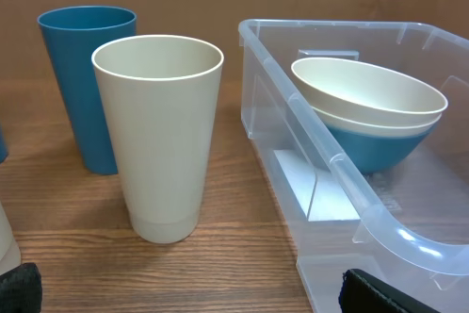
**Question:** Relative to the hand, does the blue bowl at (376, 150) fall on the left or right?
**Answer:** Right, I think.

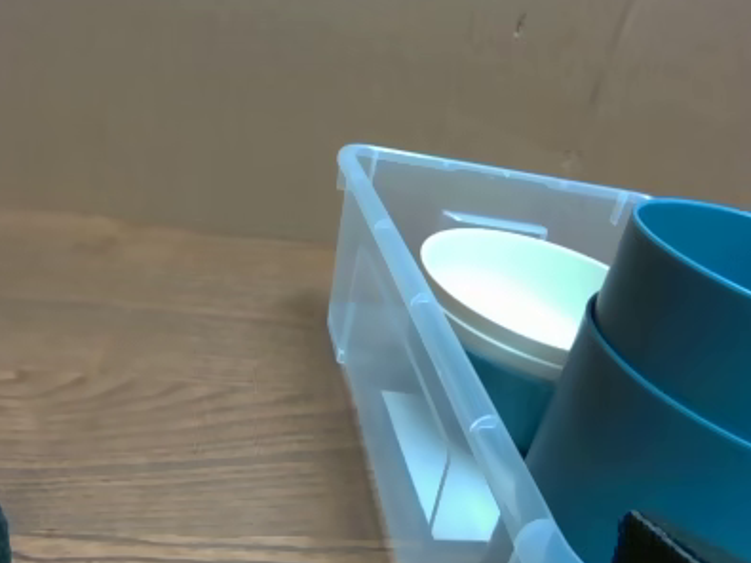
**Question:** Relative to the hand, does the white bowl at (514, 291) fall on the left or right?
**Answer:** Right, I think.

